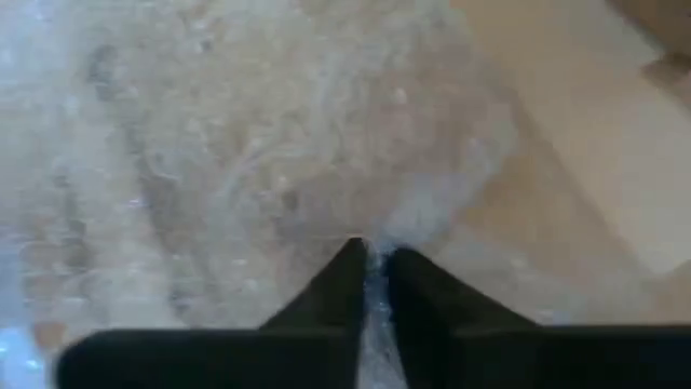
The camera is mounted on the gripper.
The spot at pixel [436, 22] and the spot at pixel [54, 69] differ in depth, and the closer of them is the spot at pixel [436, 22].
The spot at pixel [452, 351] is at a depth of 2 inches.
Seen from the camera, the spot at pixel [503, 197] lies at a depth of 4 inches.
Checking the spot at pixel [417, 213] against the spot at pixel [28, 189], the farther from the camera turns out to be the spot at pixel [28, 189].
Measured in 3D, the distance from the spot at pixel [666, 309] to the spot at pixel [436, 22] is 4 inches.
